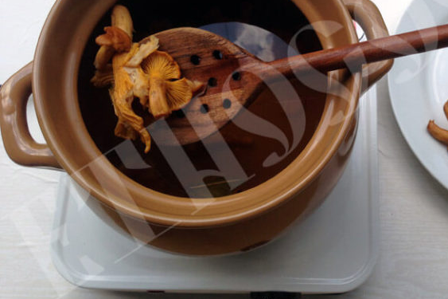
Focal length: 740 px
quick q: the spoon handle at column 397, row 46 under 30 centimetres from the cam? no
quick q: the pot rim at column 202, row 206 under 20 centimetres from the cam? no
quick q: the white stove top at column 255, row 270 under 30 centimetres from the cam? no
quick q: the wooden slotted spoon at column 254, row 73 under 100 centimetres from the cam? yes
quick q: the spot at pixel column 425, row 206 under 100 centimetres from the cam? yes
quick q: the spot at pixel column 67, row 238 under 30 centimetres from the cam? no
